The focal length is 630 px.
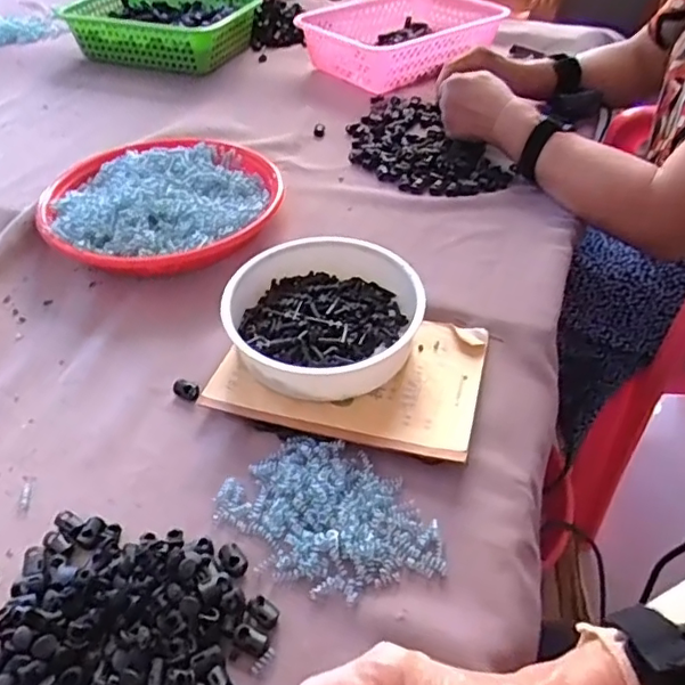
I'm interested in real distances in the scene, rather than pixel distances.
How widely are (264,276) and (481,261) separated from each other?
21.6cm

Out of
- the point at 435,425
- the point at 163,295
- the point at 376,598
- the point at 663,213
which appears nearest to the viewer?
the point at 376,598

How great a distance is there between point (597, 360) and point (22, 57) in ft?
3.284

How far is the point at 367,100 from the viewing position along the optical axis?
2.946 feet

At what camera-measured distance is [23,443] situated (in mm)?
484

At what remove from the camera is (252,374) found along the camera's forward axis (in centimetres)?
50.9

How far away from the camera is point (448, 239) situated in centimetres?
66.4

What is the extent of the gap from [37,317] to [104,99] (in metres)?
0.493

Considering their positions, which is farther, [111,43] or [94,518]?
[111,43]

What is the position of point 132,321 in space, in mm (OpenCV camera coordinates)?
(-193, -19, 576)

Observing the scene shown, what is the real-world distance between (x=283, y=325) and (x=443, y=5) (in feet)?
2.900

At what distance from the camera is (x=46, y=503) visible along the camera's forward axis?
1.458 feet

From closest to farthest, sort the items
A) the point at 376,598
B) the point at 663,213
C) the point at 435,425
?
the point at 376,598
the point at 435,425
the point at 663,213

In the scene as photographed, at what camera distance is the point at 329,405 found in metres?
0.496

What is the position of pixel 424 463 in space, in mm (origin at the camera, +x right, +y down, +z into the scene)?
(59, 87, 461)

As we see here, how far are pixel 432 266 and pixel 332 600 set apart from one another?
33.2 cm

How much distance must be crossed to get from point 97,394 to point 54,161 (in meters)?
0.417

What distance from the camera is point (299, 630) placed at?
0.381 metres

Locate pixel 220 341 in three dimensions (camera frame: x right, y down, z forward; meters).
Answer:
(-0.104, -0.001, 0.537)

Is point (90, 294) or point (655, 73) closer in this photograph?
point (90, 294)

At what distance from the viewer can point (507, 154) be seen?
773 millimetres

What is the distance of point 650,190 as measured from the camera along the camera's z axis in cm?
64.6
